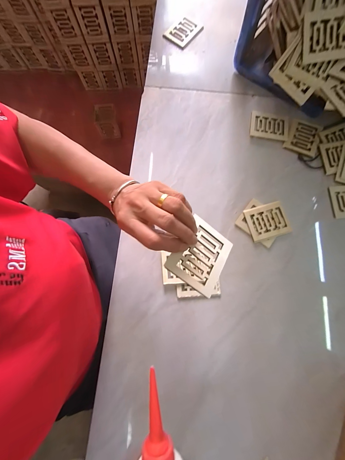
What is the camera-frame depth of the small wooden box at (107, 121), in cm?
64.3
